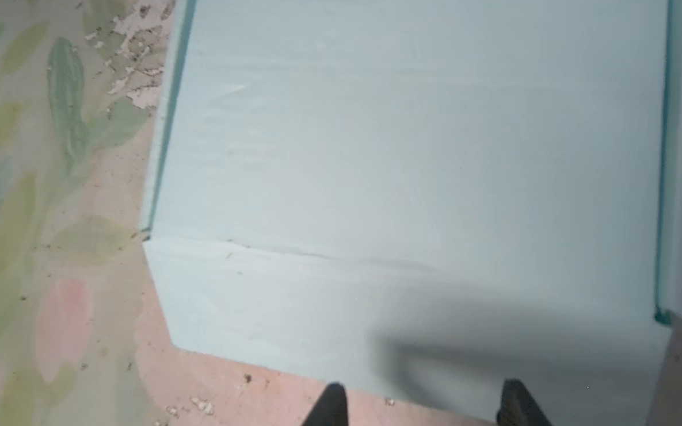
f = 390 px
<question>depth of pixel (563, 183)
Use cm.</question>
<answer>8.9 centimetres</answer>
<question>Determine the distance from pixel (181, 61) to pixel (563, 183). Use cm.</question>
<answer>12.2 centimetres</answer>
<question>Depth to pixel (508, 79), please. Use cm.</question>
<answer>9.7 centimetres</answer>
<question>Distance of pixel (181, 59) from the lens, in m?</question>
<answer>0.136 metres</answer>
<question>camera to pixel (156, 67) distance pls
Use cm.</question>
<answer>20.1 centimetres</answer>
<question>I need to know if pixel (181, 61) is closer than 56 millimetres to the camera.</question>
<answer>no</answer>
